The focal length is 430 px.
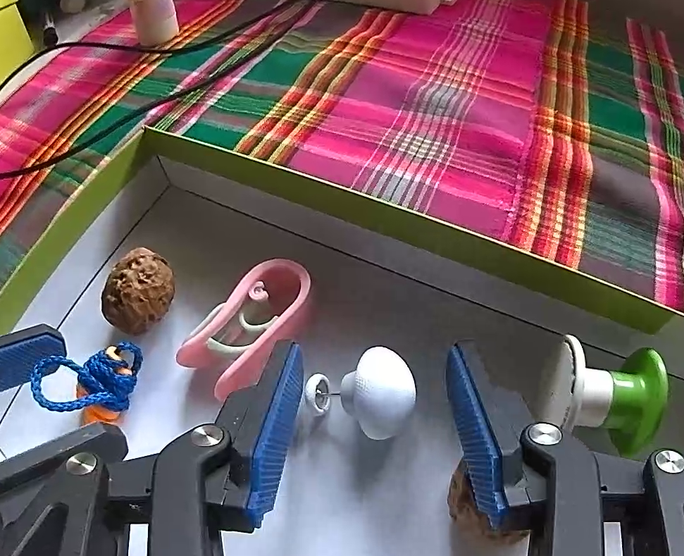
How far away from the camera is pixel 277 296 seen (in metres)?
0.136

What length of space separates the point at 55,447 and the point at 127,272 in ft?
0.215

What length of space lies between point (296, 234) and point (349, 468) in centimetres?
8.6

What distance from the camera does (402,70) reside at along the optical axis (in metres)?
0.220

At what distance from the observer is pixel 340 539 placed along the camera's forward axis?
11.0 cm

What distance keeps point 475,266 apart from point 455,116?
0.102 metres

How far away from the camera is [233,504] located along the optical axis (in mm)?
68

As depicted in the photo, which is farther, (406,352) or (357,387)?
(406,352)

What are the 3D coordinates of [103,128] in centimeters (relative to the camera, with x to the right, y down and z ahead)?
(-14.3, -8.5, 21.7)

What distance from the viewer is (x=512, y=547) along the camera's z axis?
0.103 m

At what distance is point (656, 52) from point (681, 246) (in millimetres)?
208

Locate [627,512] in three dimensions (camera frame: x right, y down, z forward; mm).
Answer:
(55, 48, 62)

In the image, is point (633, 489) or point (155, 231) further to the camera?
point (155, 231)

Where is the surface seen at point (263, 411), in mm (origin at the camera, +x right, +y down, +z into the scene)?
(-17, 29, 90)

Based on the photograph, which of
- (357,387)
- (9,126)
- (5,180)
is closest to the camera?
(357,387)

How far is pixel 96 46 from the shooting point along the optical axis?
28.3 cm

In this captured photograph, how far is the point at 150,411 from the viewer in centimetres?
13.3

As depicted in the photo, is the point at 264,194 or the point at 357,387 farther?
the point at 264,194

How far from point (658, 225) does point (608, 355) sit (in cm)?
7.3

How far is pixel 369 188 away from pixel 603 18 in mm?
283

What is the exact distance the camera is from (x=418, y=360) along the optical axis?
0.445 feet

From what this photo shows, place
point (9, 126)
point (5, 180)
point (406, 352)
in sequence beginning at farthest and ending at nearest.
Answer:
point (9, 126) → point (5, 180) → point (406, 352)

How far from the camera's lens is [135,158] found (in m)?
0.158
